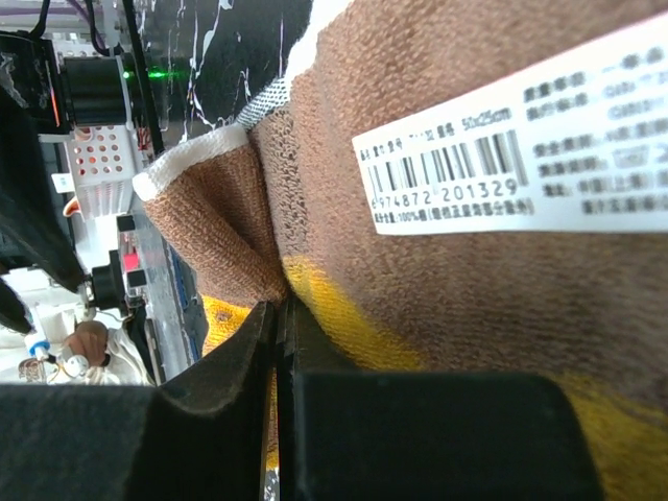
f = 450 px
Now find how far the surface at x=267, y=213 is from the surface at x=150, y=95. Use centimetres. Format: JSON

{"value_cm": 31.4}

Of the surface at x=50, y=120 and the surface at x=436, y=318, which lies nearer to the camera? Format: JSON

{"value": "surface at x=436, y=318"}

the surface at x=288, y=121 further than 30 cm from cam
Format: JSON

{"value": false}

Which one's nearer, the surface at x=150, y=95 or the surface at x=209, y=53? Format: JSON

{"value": "surface at x=209, y=53"}

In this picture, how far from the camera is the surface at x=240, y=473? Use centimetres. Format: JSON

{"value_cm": 7.2}

